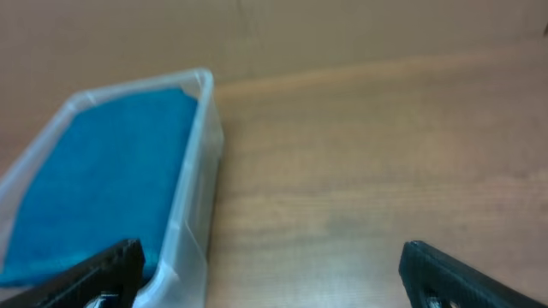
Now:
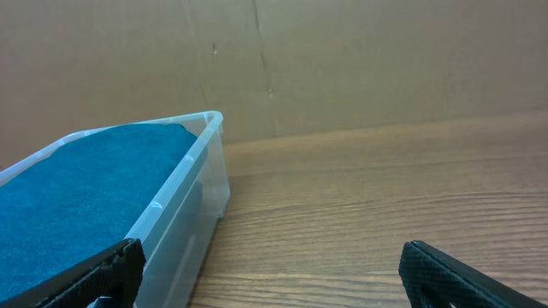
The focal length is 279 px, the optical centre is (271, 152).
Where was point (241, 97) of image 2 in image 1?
[220, 42]
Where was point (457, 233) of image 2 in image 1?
[393, 160]
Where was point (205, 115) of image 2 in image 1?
[197, 75]
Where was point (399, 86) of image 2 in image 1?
[364, 27]
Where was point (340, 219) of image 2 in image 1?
[312, 154]
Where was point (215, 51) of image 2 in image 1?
out of view
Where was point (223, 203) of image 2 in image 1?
[220, 144]
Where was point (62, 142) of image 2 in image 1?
[74, 108]
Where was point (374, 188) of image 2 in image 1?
[338, 127]
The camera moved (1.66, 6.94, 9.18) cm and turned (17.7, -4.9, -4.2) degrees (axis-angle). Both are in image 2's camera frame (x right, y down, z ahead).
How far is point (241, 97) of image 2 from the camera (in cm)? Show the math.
Match in image 1: (220, 42)
Lens distortion: small
Without the rotation = (220, 42) rotated by (-17.7, 4.9, 4.2) degrees = (252, 132)
Parallax in y = 132 − 97 = 35 px
Pixels from centre = 132 − 152 = -20 px
Depth = (focal length × move down − pixels from centre × move ahead) / parallax = (279 × 6.94 − (-20) × 9.18) / 35 = (1936.26 − (-183.6)) / 35 = 2119.86 / 35 = 60.6 cm
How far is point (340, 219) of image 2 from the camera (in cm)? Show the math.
Match in image 1: (312, 154)
Lens distortion: small
Without the rotation = (312, 154) rotated by (-17.7, 4.9, 4.2) degrees = (336, 248)
Parallax in y = 248 − 219 = 29 px
Pixels from centre = 248 − 152 = 96 px
Depth = (focal length × move down − pixels from centre × move ahead) / parallax = (279 × 6.94 − 96 × 9.18) / 29 = (1936.26 − 881.28) / 29 = 1054.98 / 29 = 36.4 cm
